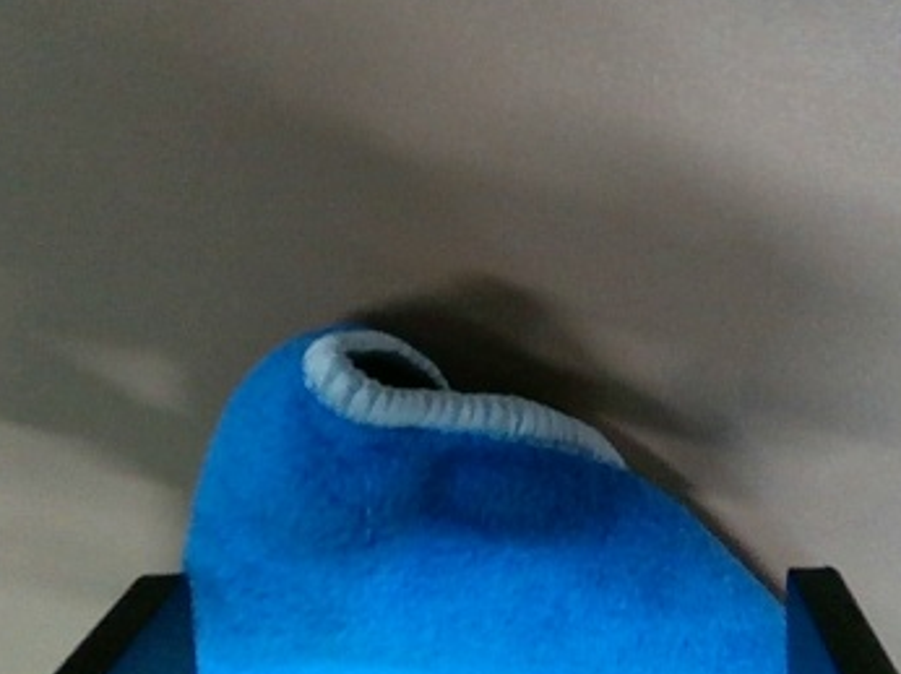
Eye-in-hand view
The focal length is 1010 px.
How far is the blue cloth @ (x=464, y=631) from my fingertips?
approximately 2.2 centimetres

